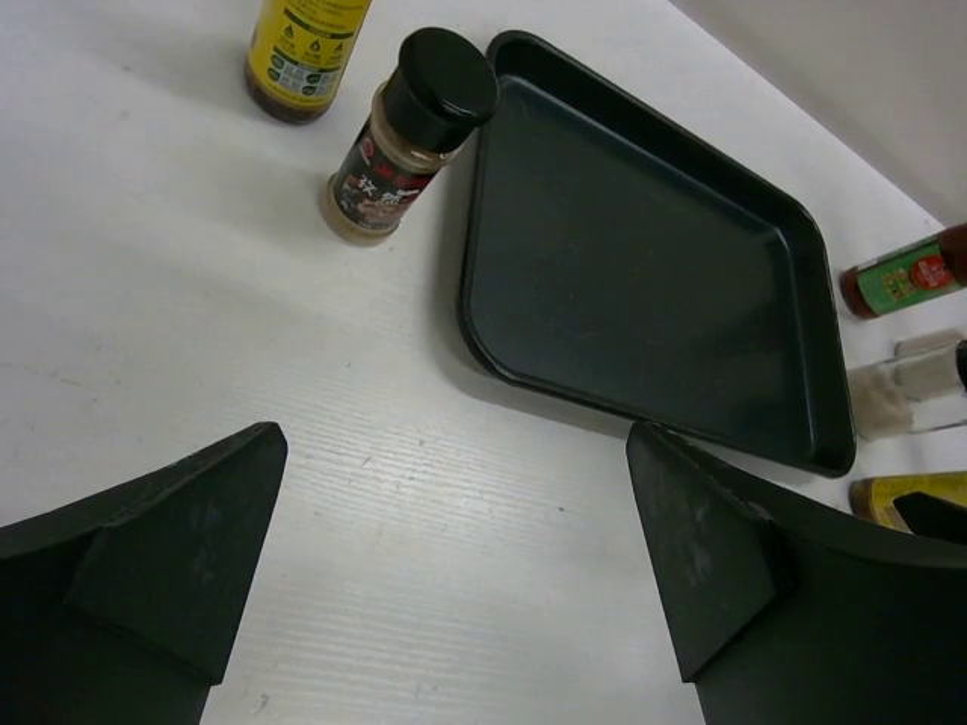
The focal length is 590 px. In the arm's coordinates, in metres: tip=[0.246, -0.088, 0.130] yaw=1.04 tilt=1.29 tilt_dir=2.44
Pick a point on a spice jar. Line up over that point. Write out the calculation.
Spice jar: at (438, 94)
Going straight down, the gripper lands at: (311, 499)
Gap right in the picture: about 0.001 m
Gap up in the picture: about 0.126 m
Picture right, in the arm's axes = (cos(yaw), sin(yaw)) = (cos(1.04), sin(1.04)) = (0.506, 0.862)
Picture up, in the arm's axes = (-sin(yaw), cos(yaw)) = (-0.862, 0.506)
Move = gap right * picture right + gap up * picture up = 0.001 * (0.506, 0.862) + 0.126 * (-0.862, 0.506) = (-0.108, 0.065) m
New position = tip + move = (0.246, -0.088) + (-0.108, 0.065) = (0.138, -0.023) m
Length of the move = sqrt((-0.108)^2 + 0.065^2) = 0.126 m
Lined up to begin with (within 0.02 m)? 0.126 >= 0.02, so no
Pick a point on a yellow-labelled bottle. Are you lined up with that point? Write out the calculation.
Yellow-labelled bottle: at (304, 38)
Going straight down, the gripper lands at: (311, 499)
Gap right in the picture: about -0.038 m
Gap up in the picture: about 0.181 m
Picture right, in the arm's axes = (cos(yaw), sin(yaw)) = (cos(1.04), sin(1.04)) = (0.506, 0.862)
Picture up, in the arm's axes = (-sin(yaw), cos(yaw)) = (-0.862, 0.506)
Move = gap right * picture right + gap up * picture up = -0.038 * (0.506, 0.862) + 0.181 * (-0.862, 0.506) = (-0.175, 0.059) m
New position = tip + move = (0.246, -0.088) + (-0.175, 0.059) = (0.071, -0.029) m
Length of the move = sqrt((-0.175)^2 + 0.059^2) = 0.185 m
Lined up (within 0.02 m)? 0.185 >= 0.02, so no
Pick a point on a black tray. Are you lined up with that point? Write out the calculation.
Black tray: at (645, 280)
Going straight down, the gripper lands at: (311, 499)
Gap right in the picture: about 0.210 m
Gap up in the picture: about 0.160 m
Picture right, in the arm's axes = (cos(yaw), sin(yaw)) = (cos(1.04), sin(1.04)) = (0.506, 0.862)
Picture up, in the arm's axes = (-sin(yaw), cos(yaw)) = (-0.862, 0.506)
Move = gap right * picture right + gap up * picture up = 0.210 * (0.506, 0.862) + 0.160 * (-0.862, 0.506) = (-0.032, 0.262) m
New position = tip + move = (0.246, -0.088) + (-0.032, 0.262) = (0.214, 0.174) m
Length of the move = sqrt((-0.032)^2 + 0.262^2) = 0.264 m
Lined up (within 0.02 m)? 0.264 >= 0.02, so no
